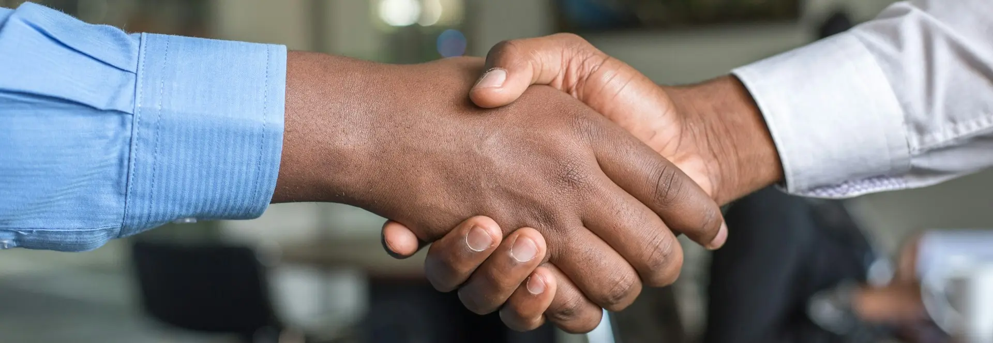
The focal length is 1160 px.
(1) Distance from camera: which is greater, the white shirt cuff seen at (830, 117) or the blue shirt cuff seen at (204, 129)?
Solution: My answer is the white shirt cuff.
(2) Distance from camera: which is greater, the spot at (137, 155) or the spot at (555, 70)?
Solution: My answer is the spot at (555, 70).
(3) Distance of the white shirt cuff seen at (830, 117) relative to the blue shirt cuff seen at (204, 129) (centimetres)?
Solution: I get 30.4 centimeters.
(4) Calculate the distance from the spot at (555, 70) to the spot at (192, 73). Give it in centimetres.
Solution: Approximately 18.0 centimeters.
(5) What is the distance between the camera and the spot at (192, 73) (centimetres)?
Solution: Close to 47.7 centimeters.
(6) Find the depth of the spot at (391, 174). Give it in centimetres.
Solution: Approximately 52.0 centimeters.
